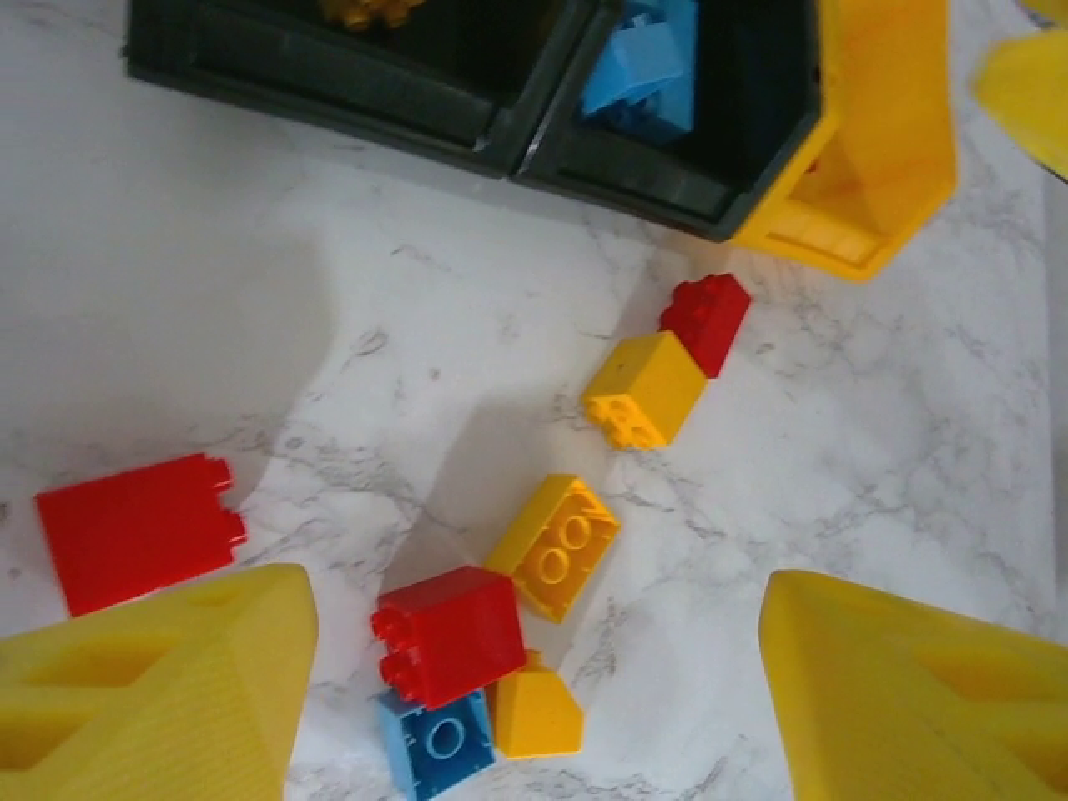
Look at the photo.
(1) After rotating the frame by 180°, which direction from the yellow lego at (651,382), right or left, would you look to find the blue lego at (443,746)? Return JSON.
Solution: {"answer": "right"}
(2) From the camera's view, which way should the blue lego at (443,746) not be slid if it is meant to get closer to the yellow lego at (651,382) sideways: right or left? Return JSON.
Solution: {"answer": "left"}
